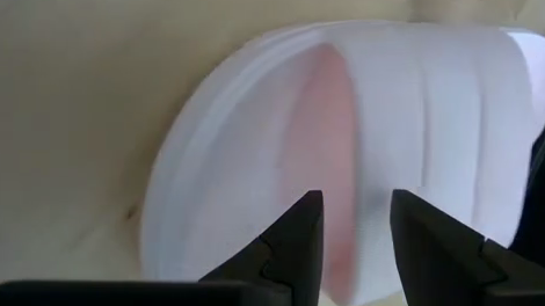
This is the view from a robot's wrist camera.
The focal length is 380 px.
Q1. How far is the fingertip position from the strap at x=450, y=90? Use a full sentence.
A1. The Euclidean distance from the gripper fingertips to the strap at x=450, y=90 is 4.8 cm.

